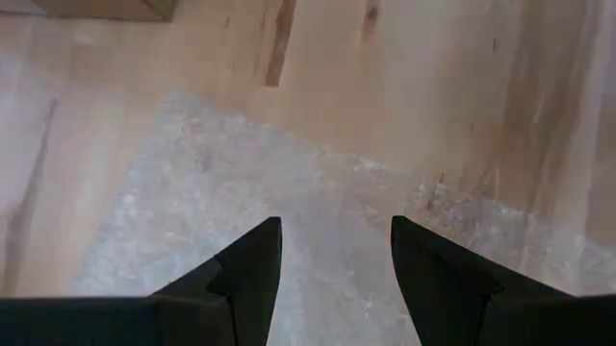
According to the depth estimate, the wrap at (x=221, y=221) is 20.3 centimetres from the camera.
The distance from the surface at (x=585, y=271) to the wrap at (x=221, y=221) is 20.6 centimetres.
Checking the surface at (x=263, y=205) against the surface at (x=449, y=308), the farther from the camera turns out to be the surface at (x=263, y=205).
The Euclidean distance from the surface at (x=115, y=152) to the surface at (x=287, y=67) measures 13.9 centimetres.
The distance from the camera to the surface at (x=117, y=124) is 22.6 centimetres.
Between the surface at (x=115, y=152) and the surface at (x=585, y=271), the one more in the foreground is the surface at (x=585, y=271).
